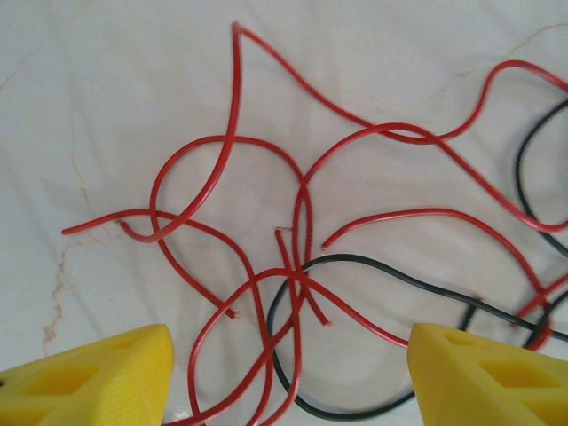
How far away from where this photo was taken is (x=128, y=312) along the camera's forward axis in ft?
0.56

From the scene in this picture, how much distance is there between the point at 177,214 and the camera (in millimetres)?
176

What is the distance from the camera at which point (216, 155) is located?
17.9cm

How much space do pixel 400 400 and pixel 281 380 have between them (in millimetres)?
55

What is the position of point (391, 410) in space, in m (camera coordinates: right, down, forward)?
(0.049, 0.090, 0.157)

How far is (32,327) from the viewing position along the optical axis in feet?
0.57

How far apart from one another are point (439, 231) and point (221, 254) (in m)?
0.11

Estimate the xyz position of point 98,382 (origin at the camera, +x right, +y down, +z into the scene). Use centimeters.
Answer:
(-3.4, 3.1, 6.4)

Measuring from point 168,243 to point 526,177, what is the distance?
179mm

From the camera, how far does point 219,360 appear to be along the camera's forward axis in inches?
6.50

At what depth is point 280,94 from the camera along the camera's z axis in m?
0.18

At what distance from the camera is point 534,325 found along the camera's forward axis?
0.16 meters

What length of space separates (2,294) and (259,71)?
0.17 meters

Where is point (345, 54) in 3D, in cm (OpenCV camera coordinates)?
(3.2, -8.3, 18.2)

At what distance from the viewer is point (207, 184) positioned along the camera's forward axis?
17.3 cm

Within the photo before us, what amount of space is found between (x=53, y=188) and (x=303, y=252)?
5.32 inches

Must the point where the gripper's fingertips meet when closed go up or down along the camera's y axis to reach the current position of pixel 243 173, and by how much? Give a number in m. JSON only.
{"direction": "up", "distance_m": 0.055}

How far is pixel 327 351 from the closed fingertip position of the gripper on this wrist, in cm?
7.8

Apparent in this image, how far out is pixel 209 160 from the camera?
0.588ft

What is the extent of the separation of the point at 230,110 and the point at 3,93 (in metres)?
0.13

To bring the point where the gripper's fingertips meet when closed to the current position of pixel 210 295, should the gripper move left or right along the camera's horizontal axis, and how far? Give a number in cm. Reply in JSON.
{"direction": "left", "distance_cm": 3.7}

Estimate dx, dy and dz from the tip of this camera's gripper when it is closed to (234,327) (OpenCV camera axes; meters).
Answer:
(-0.025, 0.020, 0.073)
